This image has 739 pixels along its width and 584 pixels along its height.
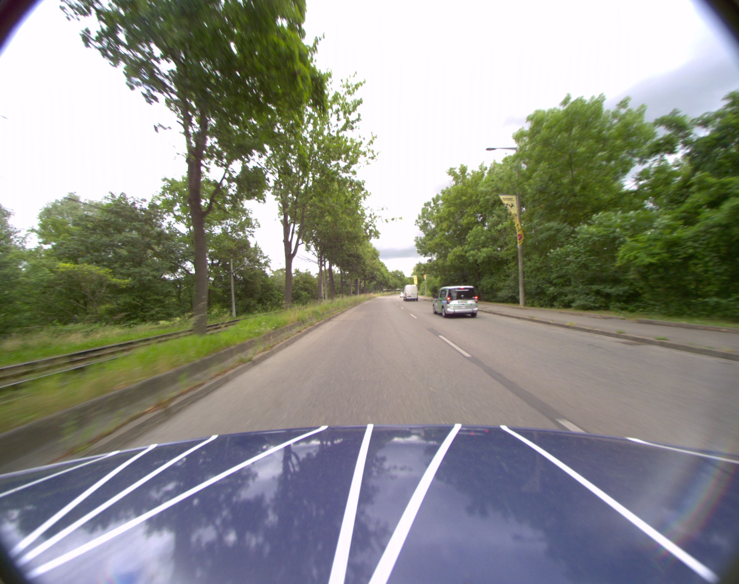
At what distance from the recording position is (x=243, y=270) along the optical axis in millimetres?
35248

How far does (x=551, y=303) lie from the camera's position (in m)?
16.3

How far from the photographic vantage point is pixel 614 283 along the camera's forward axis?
40.1 feet

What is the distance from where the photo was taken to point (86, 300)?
20505 millimetres

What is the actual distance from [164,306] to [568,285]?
1190 inches

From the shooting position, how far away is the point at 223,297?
3624 cm

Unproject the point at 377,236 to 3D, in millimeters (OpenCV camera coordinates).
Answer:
(355, -3279, 14607)

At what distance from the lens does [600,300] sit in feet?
40.7

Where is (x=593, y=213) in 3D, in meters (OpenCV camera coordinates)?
(12.81, -4.67, 14.93)

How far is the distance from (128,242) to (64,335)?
349 inches

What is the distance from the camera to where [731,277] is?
9.00 m

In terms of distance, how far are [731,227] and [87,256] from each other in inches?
1336

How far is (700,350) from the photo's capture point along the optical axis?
5831 mm

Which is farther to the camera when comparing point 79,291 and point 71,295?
point 79,291

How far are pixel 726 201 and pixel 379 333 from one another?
42.9 feet

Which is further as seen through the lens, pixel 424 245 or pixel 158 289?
pixel 424 245

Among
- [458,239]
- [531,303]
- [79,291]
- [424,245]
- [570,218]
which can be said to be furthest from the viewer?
[424,245]

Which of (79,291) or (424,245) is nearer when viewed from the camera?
(79,291)

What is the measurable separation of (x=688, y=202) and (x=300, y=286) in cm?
5314

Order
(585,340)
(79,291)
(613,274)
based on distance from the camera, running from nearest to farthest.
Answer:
(585,340) < (613,274) < (79,291)

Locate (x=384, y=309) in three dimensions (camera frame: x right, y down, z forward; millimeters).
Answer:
(1123, 1273, 21985)

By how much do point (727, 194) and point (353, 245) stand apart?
2065 centimetres

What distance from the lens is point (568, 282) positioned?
50.6ft
